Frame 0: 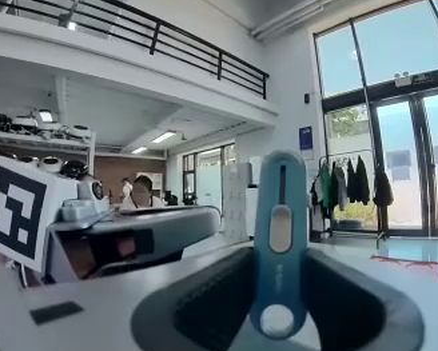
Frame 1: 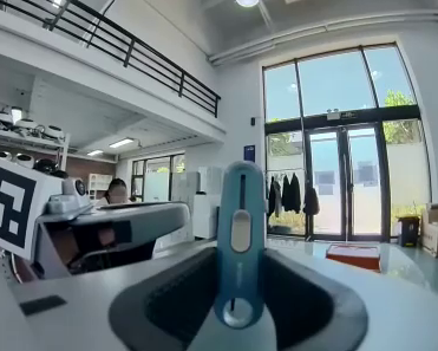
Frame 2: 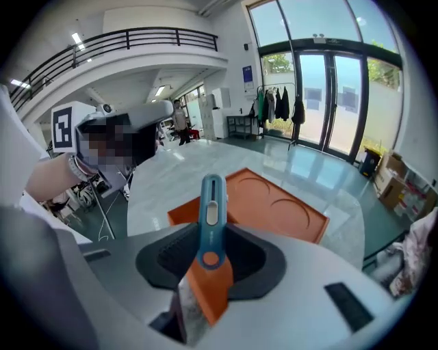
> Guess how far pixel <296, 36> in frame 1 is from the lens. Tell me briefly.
10.3 ft, roughly.
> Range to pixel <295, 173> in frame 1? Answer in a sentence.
I'd estimate 11.7 ft.
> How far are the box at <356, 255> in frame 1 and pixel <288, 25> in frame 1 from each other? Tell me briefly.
16.3 ft or so.
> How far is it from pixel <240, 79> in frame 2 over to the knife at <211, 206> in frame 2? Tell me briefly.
Looks like 11.7 ft.
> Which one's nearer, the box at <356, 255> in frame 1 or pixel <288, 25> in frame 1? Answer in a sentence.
That would be the box at <356, 255> in frame 1.
